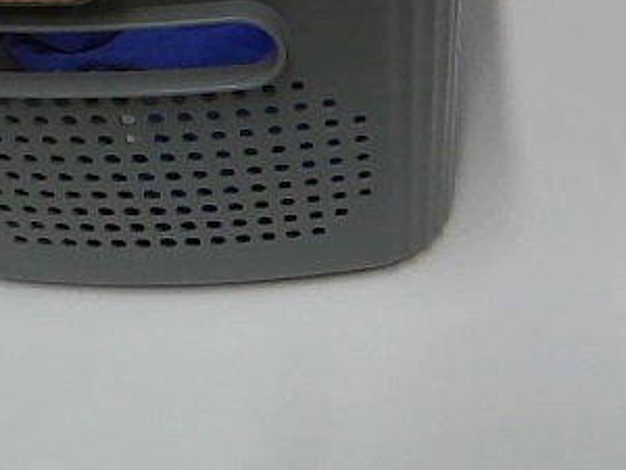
the blue cloth @ <107, 49> camera distance (inches)	13.9
foreground pick, point <547, 65> vs point <34, 49>	point <34, 49>
distance from camera to the grey basket @ <188, 170> (inches)	15.3
point <514, 358> camera distance (inches)	16.3
foreground pick, point <26, 283> vs point <403, 429>	point <403, 429>
point <174, 280> camera depth (inches)	17.6
point <516, 303> range from camera (inches)	17.0
